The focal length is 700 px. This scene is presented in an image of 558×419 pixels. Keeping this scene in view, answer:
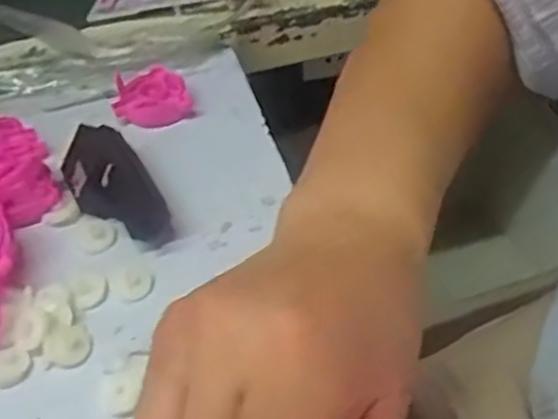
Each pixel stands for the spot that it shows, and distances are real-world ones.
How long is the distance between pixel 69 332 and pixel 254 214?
0.129 meters

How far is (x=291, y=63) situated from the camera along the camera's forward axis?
0.612m

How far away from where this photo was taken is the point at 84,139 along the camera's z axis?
448 millimetres

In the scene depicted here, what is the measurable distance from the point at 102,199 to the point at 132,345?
100 mm

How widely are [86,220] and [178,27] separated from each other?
21.2 centimetres

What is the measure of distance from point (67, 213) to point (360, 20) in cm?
30.1

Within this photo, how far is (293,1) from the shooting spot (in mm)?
588

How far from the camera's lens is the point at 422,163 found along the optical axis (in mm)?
259

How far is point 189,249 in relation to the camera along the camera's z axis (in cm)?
41.8

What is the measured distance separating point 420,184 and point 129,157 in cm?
24.5

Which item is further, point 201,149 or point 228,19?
point 228,19

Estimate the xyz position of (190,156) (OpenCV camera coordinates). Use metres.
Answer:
(-0.059, -0.035, 0.474)

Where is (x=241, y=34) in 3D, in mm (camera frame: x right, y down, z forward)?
(-30, -140, 576)

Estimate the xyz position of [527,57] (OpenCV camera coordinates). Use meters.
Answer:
(0.119, -0.073, 0.336)

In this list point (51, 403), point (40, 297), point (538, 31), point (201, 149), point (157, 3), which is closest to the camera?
point (538, 31)

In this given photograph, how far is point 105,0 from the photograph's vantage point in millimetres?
612

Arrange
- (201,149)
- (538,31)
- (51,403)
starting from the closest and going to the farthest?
(538,31), (51,403), (201,149)

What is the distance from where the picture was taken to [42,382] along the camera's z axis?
361mm

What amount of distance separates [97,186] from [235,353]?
27.7 cm

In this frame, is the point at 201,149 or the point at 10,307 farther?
the point at 201,149

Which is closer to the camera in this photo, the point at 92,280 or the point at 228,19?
the point at 92,280

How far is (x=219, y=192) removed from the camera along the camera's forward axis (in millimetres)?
441

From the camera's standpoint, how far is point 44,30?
1.878ft
